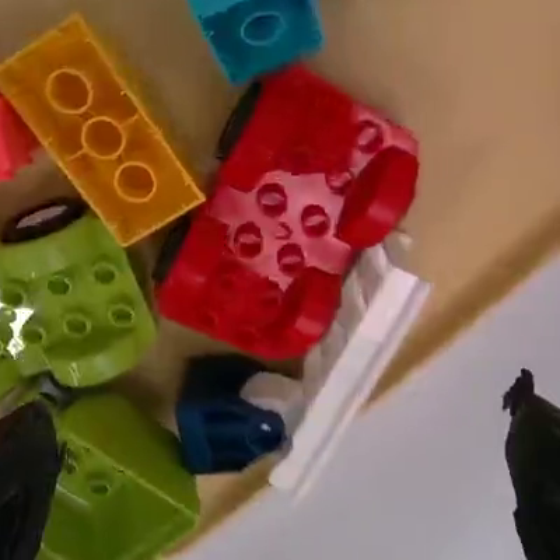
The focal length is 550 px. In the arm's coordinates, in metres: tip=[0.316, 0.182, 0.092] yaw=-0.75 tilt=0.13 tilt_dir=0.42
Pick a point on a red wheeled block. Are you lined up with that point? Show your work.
Red wheeled block: pixel (276, 224)
Where the gripper would land: (268, 245)
Error right in the image ~ 0.003 m
Error up in the image ~ 0.007 m
Image right, in the arm's axes = (cos(yaw), sin(yaw)) = (cos(-0.75), sin(-0.75)) = (0.732, -0.682)
Image up, in the arm's axes = (-sin(yaw), cos(yaw)) = (0.682, 0.732)
Move = error right * image right + error up * image up = 0.003 * (0.732, -0.682) + 0.007 * (0.682, 0.732) = (0.007, 0.003) m
Target = tip + move = (0.316, 0.182) + (0.007, 0.003) = (0.323, 0.185) m
Length of the move = sqrt(0.007**2 + 0.003**2) = 0.008 m
Lined up (within 0.02 m)? 0.008 < 0.02, so yes
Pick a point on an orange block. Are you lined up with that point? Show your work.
Orange block: pixel (101, 133)
Where the gripper would land: (268, 245)
Error right in the image ~ -0.050 m
Error up in the image ~ 0.037 m
Image right, in the arm's axes = (cos(yaw), sin(yaw)) = (cos(-0.75), sin(-0.75)) = (0.732, -0.682)
Image up, in the arm's axes = (-sin(yaw), cos(yaw)) = (0.682, 0.732)
Move = error right * image right + error up * image up = -0.050 * (0.732, -0.682) + 0.037 * (0.682, 0.732) = (-0.011, 0.061) m
Target = tip + move = (0.316, 0.182) + (-0.011, 0.061) = (0.305, 0.243) m
Length of the move = sqrt((-0.011)**2 + 0.061**2) = 0.062 m
Lined up (within 0.02 m)? 0.062 >= 0.02, so no
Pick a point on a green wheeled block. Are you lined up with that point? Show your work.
Green wheeled block: pixel (4, 310)
Where the gripper would land: (268, 245)
Error right in the image ~ -0.090 m
Error up in the image ~ -0.022 m
Image right, in the arm's axes = (cos(yaw), sin(yaw)) = (cos(-0.75), sin(-0.75)) = (0.732, -0.682)
Image up, in the arm's axes = (-sin(yaw), cos(yaw)) = (0.682, 0.732)
Move = error right * image right + error up * image up = -0.090 * (0.732, -0.682) + (-0.022) * (0.682, 0.732) = (-0.081, 0.045) m
Target = tip + move = (0.316, 0.182) + (-0.081, 0.045) = (0.235, 0.227) m
Length of the move = sqrt((-0.081)**2 + 0.045**2) = 0.093 m
Lined up (within 0.02 m)? 0.093 >= 0.02, so no
